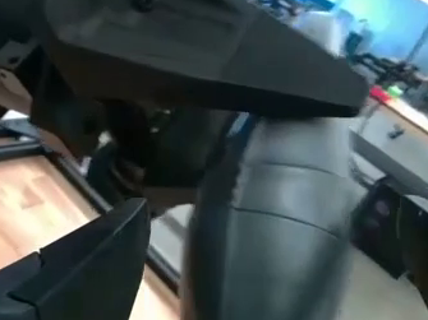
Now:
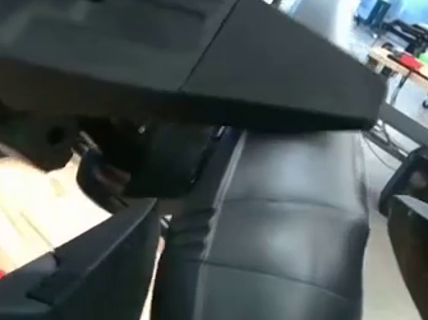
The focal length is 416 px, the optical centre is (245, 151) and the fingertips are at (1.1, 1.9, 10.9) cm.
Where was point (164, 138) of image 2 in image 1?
[173, 137]
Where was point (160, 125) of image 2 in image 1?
[170, 126]
